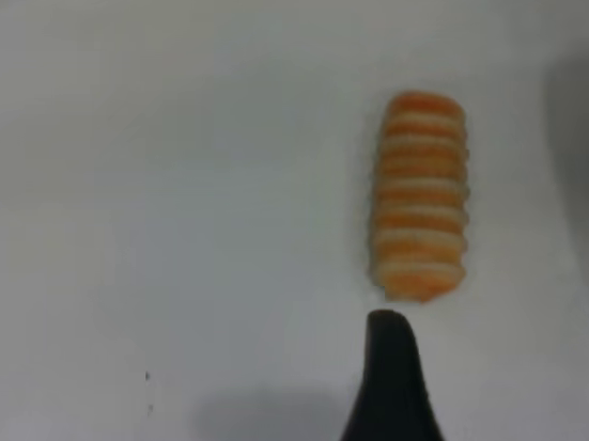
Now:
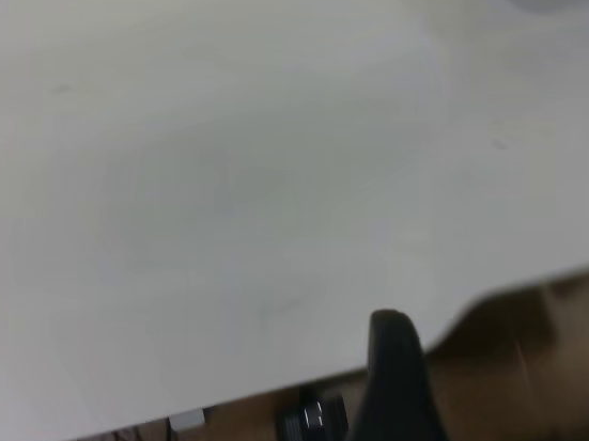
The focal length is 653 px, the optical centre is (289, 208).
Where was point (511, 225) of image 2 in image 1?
out of view
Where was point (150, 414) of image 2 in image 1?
out of view
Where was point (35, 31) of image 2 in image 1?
[124, 307]
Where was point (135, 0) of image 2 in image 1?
[225, 280]
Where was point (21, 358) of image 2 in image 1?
out of view
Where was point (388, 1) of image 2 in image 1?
[484, 304]
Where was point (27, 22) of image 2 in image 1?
[116, 297]
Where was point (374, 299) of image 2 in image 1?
out of view
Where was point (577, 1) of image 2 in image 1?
out of view
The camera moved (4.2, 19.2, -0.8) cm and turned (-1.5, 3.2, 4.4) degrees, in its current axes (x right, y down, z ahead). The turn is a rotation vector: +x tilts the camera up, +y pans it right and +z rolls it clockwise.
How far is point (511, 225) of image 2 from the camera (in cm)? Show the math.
In image 1: out of view, so can't triangulate
Depth ≈ 42.2 cm
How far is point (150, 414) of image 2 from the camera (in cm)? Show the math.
In image 1: out of view, so can't triangulate
Depth ≈ 39.4 cm
